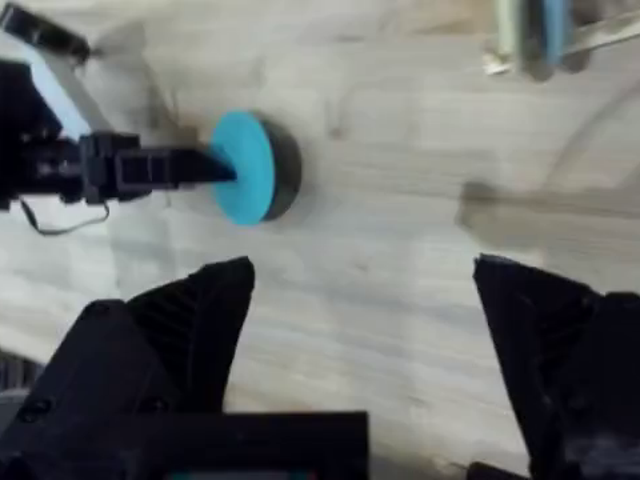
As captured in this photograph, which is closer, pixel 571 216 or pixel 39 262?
pixel 571 216

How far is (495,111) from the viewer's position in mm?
381

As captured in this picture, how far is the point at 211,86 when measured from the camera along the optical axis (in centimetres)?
51.9

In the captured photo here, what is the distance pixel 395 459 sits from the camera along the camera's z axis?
496 millimetres

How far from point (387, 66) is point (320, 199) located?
0.139 meters

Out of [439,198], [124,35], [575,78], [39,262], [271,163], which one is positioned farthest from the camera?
[39,262]

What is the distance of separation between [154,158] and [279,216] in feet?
0.427

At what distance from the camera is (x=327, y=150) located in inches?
18.28

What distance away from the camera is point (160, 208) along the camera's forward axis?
0.591 m

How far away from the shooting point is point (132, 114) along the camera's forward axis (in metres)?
0.583

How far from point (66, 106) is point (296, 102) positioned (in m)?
0.212

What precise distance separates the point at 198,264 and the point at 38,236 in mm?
297

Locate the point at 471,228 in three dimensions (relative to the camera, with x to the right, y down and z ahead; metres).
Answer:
(0.130, -0.010, 0.409)

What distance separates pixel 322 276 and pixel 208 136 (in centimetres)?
19.5

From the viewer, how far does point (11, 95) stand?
47.9 centimetres

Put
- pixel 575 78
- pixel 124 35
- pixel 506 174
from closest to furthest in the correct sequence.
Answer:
1. pixel 575 78
2. pixel 506 174
3. pixel 124 35

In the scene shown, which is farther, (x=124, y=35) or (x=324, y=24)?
(x=124, y=35)

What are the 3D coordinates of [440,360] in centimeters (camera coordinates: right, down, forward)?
(11.2, 11.2, 44.8)

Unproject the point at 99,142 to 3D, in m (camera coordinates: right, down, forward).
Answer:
(-0.197, -0.088, 0.455)

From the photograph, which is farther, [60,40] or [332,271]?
[60,40]

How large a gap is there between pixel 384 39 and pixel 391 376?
1.035ft

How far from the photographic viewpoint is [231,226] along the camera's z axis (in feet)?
1.779

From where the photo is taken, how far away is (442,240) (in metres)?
0.424
